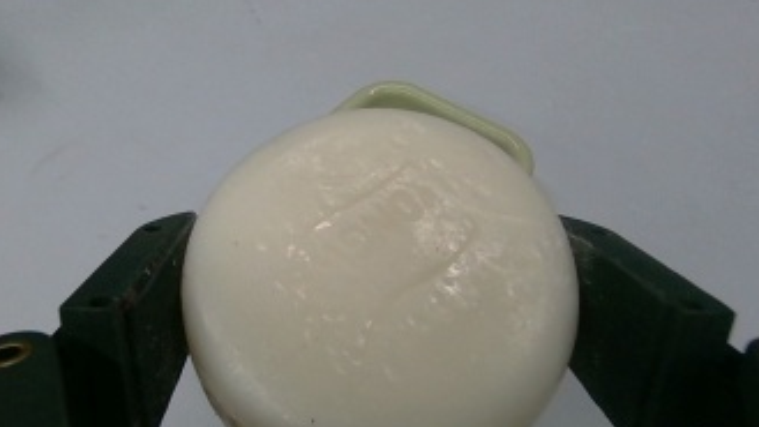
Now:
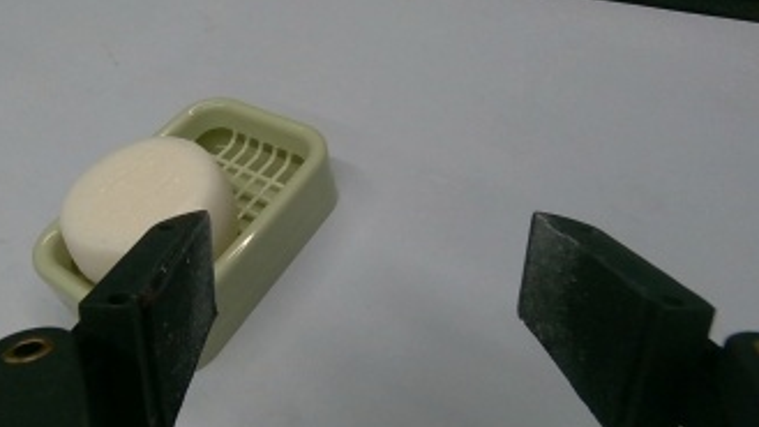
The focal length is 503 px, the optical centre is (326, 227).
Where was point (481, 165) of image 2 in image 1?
[693, 197]
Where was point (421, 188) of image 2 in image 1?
[620, 215]
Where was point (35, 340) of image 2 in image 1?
on the gripper
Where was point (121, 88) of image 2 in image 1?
[264, 50]
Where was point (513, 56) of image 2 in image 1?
[727, 68]
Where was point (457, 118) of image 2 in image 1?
[661, 136]
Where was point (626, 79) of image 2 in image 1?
out of view
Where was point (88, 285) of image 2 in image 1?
hidden
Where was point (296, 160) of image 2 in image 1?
hidden
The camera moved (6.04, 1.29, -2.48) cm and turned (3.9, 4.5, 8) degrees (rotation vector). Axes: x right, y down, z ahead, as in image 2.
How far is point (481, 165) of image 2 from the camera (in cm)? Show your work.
Same point in image 1: (693, 197)
Lens distortion: small
With the camera's turn undone = (693, 197) rotated by (-3.9, -4.5, -8) degrees = (629, 187)
Disparity in x = 629 - 481 = 148 px
Pixels from centre = 629 - 326 = 303 px
Depth = (focal length * move right - pixels from centre * move ahead) / disparity = (503 * 6.04 - 303 * (-2.48)) / 148 = (3038.12 - (-751.44)) / 148 = 3789.56 / 148 = 25.6 cm
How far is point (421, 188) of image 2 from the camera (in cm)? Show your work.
Same point in image 1: (620, 215)
Lens distortion: small
With the camera's turn undone = (620, 215) rotated by (-3.9, -4.5, -8) degrees = (567, 213)
Disparity in x = 567 - 421 = 146 px
Pixels from centre = 567 - 326 = 241 px
Depth = (focal length * move right - pixels from centre * move ahead) / disparity = (503 * 6.04 - 241 * (-2.48)) / 146 = (3038.12 - (-597.68)) / 146 = 3635.8 / 146 = 24.9 cm
